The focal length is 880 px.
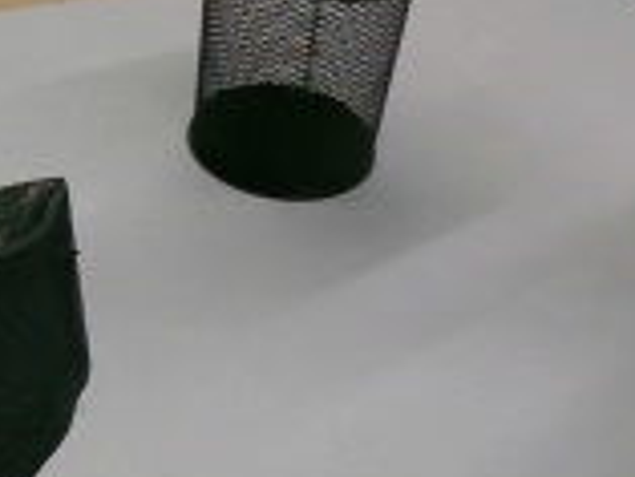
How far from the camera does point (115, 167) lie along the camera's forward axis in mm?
373

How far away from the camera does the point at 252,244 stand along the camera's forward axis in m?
0.35

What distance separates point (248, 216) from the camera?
362mm

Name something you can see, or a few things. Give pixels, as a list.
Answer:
- black wire-mesh cup [301, 38]

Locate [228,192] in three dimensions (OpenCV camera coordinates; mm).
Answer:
(-35, -19, 372)

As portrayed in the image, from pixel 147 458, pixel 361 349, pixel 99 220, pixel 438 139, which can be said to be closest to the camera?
pixel 147 458

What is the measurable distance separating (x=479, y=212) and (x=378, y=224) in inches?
1.96

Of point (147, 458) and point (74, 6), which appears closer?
point (147, 458)

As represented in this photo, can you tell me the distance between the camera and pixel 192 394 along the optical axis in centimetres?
28.8

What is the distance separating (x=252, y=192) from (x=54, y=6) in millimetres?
178

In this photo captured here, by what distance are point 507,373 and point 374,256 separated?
74mm

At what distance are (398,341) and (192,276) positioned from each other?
79 mm

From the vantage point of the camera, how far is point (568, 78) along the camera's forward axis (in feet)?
1.66

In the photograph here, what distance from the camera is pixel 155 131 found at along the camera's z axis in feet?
1.30

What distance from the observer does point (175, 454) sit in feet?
0.89

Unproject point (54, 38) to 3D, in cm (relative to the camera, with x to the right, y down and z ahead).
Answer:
(-12.6, -9.8, 44.5)

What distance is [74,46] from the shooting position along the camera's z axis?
0.44 metres

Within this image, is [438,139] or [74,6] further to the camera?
[74,6]
